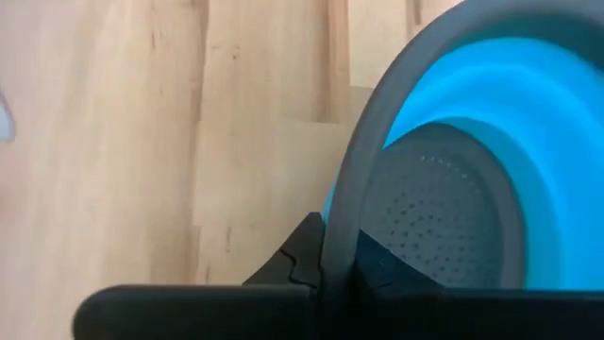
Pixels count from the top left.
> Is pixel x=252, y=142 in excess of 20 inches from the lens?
No.
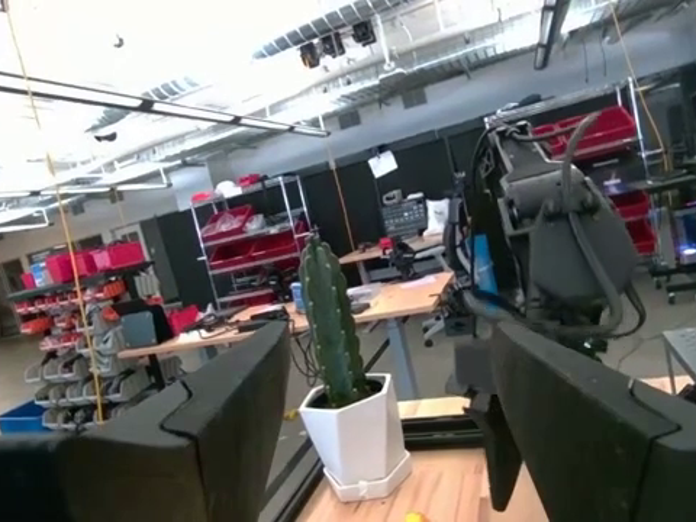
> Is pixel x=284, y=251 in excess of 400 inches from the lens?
No.
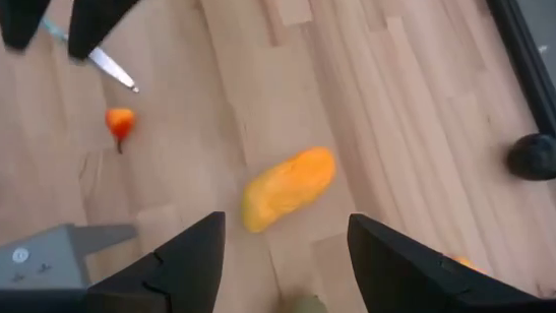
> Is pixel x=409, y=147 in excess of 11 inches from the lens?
Yes.
